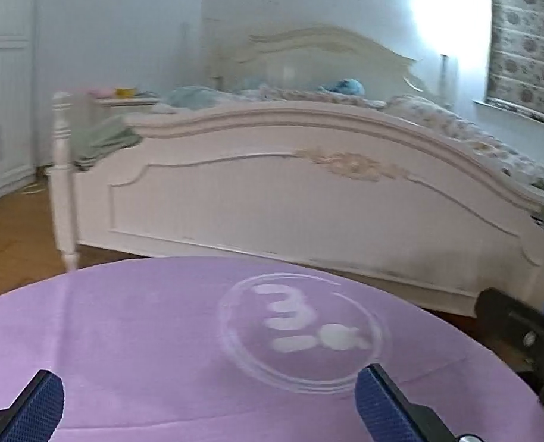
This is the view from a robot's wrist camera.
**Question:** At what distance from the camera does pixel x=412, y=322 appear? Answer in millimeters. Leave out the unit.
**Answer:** 339

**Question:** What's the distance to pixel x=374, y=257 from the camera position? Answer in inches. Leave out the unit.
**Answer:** 44.8

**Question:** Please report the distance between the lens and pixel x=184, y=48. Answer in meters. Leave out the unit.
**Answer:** 2.897

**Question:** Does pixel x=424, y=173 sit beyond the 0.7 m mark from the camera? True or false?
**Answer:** true

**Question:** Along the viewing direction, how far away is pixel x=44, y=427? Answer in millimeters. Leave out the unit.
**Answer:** 78

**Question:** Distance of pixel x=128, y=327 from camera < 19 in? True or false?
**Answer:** true

